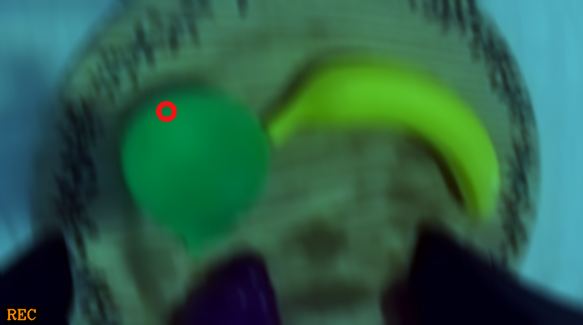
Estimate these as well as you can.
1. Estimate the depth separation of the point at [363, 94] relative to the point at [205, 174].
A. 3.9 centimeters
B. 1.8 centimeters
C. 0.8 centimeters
A.
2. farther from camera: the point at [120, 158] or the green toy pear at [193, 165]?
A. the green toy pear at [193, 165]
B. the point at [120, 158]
B.
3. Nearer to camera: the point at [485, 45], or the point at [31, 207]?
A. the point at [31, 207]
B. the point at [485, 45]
A.
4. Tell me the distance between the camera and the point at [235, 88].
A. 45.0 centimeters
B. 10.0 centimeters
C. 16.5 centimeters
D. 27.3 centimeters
D.
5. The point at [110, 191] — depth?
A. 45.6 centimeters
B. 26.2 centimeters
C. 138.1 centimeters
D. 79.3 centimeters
B.
